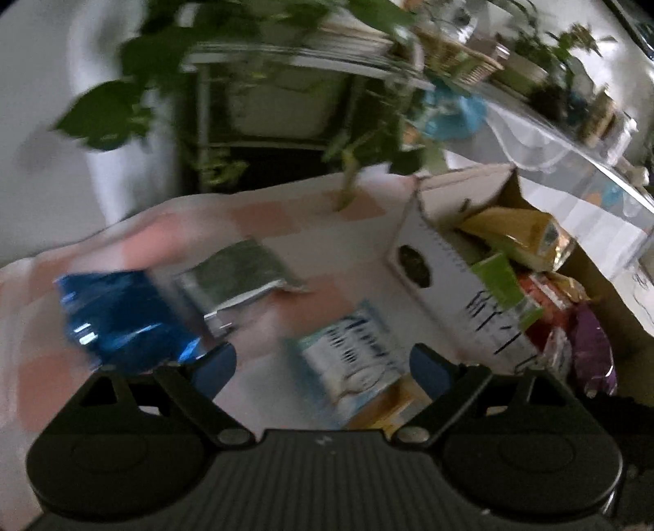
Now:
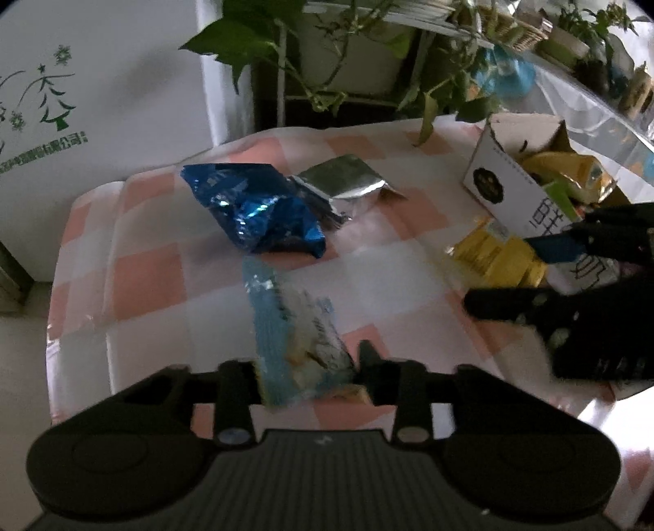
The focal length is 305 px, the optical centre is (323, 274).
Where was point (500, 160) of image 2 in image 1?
[428, 239]
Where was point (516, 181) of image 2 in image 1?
[446, 266]
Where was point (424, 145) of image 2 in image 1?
[347, 208]
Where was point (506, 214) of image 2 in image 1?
[434, 301]
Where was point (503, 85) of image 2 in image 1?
[447, 126]
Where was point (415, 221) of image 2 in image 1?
[320, 321]
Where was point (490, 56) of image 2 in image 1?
[430, 97]
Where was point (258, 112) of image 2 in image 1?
[182, 161]
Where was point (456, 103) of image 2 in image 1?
[386, 155]
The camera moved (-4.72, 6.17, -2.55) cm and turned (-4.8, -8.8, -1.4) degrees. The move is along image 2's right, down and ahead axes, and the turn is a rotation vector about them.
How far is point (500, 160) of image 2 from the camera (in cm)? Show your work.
Match in image 1: (428, 239)
Lens distortion: too large to triangulate
Estimated depth ≈ 22.8 cm
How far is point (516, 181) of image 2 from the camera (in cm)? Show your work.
Match in image 1: (446, 266)
Lens distortion: too large to triangulate
Estimated depth ≈ 22.1 cm
